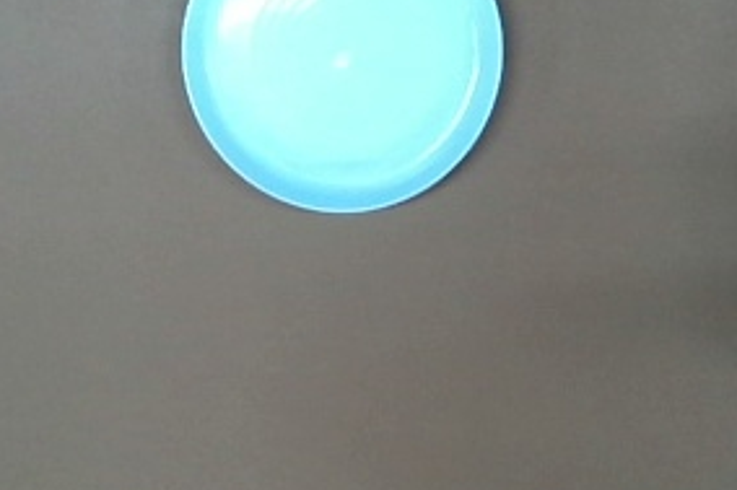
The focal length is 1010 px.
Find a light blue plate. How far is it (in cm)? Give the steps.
Position in the image: (343, 22)
Opposite edges: (182, 50), (502, 50)
Span in the image = 502 - 182 = 320 px
Physical span ≈ 18.5 cm
Depth = focal length * physical span / span in the image = 1010 * 18.5 / 320 = 58.4 cm
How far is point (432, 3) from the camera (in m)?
0.581
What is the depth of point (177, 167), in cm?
61.2
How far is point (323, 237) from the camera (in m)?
0.612
